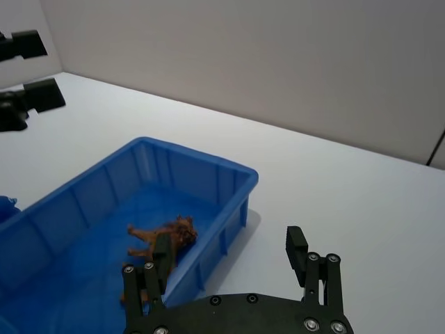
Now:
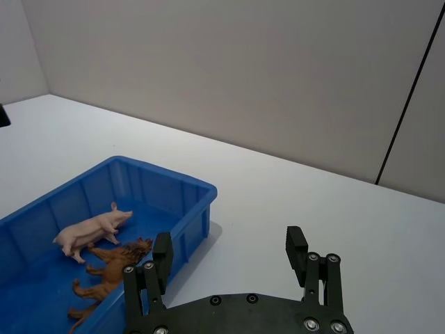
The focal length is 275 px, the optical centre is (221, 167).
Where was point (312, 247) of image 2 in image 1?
[364, 238]
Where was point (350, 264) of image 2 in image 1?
[411, 258]
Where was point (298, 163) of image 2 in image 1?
[337, 143]
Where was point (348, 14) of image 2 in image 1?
out of view
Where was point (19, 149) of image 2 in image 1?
[37, 131]
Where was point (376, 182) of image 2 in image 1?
[428, 163]
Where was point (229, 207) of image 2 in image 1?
[266, 192]
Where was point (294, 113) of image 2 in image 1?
[335, 86]
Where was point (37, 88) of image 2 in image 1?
[52, 66]
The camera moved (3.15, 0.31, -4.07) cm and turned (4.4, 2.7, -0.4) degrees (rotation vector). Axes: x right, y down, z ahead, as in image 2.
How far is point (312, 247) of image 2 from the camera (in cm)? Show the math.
In image 1: (364, 238)
Lens distortion: small
Without the rotation = (364, 238) rotated by (-4.4, -2.7, 0.4) degrees = (350, 260)
Disparity in x = 350 − 312 = 38 px
Pixels from centre = 350 − 221 = 129 px
Depth = (focal length × move right − pixels from centre × move ahead) ÷ disparity = (275 × 3.15 − 129 × (-4.07)) ÷ 38 = (866.25 − (-525.03)) ÷ 38 = 1391.28 ÷ 38 = 36.6 cm
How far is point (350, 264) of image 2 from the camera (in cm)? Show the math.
In image 1: (411, 258)
Lens distortion: small
Without the rotation = (411, 258) rotated by (-4.4, -2.7, 0.4) degrees = (397, 280)
Disparity in x = 397 − 350 = 47 px
Pixels from centre = 397 − 221 = 176 px
Depth = (focal length × move right − pixels from centre × move ahead) ÷ disparity = (275 × 3.15 − 176 × (-4.07)) ÷ 47 = (866.25 − (-716.32)) ÷ 47 = 1582.57 ÷ 47 = 33.7 cm
